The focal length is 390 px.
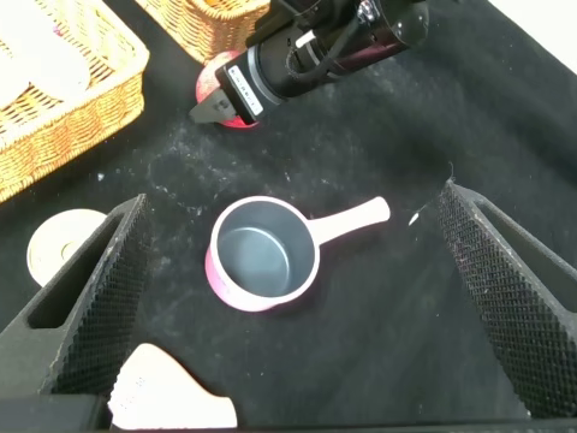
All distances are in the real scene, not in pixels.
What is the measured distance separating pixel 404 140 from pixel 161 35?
0.31 metres

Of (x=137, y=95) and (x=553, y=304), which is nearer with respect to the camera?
(x=553, y=304)

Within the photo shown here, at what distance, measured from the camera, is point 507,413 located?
1.238 feet

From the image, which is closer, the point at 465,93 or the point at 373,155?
the point at 373,155

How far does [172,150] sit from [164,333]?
0.17m

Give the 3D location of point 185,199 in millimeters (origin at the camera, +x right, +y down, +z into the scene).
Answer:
(-95, -16, 353)

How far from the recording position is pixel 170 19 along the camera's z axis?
405 millimetres

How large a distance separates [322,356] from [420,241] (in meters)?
0.17

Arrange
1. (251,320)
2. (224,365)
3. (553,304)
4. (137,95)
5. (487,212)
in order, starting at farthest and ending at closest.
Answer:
(137,95)
(251,320)
(224,365)
(487,212)
(553,304)

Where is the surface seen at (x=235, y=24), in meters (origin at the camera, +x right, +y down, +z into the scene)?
(-0.055, -0.195, 0.391)

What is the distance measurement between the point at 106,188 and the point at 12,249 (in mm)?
86

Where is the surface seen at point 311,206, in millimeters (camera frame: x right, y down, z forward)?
(23, -10, 397)

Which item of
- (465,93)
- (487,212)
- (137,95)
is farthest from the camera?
(465,93)

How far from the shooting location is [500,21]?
676mm

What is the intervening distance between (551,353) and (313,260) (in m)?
0.24

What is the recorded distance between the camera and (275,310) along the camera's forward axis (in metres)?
0.34

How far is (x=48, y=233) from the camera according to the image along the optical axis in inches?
10.57

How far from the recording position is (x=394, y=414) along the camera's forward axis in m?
0.34

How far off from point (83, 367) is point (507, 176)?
55.6 cm

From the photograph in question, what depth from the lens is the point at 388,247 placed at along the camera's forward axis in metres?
0.41

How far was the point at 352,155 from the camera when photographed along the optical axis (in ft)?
1.45

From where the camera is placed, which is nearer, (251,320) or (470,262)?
(470,262)

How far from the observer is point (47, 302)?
0.251 ft
